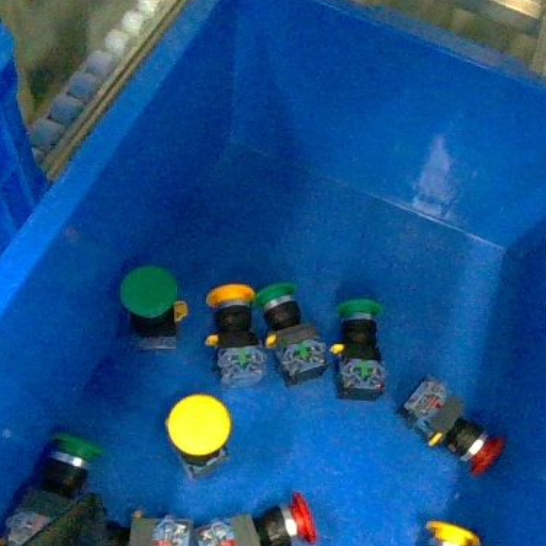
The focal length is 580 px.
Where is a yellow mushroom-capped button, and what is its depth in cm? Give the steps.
Pixel: (198, 426)
Edges: (173, 448), (230, 412)
Span in the image = sqrt((230 - 173)**2 + (448 - 412)**2) = 67 px
Physical span ~ 3.8 cm
Depth = focal length * physical span / span in the image = 580 * 3.8 / 67 = 32.9 cm
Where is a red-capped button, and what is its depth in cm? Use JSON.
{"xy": [304, 517], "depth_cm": 35.9}
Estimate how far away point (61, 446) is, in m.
0.356
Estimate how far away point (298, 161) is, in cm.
52.4
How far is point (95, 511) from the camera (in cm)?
9.8
